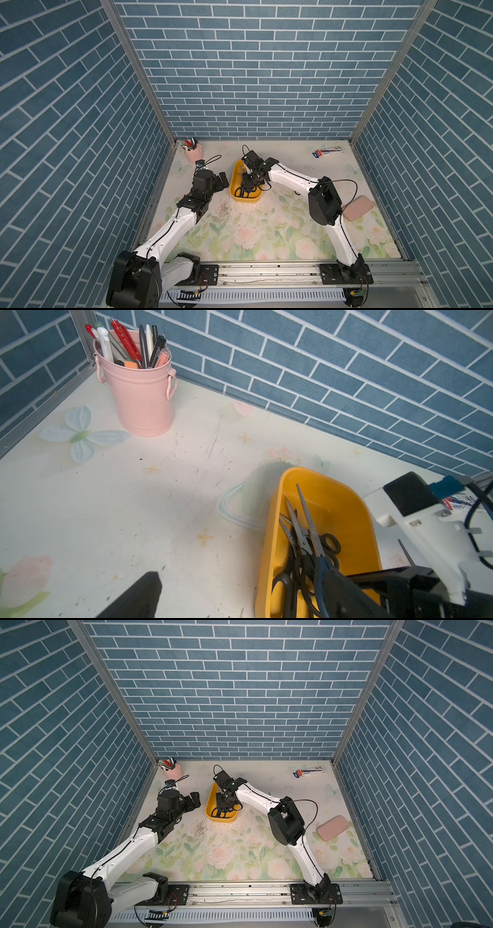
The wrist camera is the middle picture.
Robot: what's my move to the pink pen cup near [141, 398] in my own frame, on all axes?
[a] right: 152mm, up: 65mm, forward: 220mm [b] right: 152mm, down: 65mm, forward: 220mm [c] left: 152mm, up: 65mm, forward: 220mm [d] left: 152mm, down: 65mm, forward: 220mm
[c] left: 152mm, up: 65mm, forward: 220mm

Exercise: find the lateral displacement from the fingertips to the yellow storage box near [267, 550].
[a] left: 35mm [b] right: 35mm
[b] right: 35mm

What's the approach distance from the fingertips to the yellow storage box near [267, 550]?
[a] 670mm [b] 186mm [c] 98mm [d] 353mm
[c] 98mm

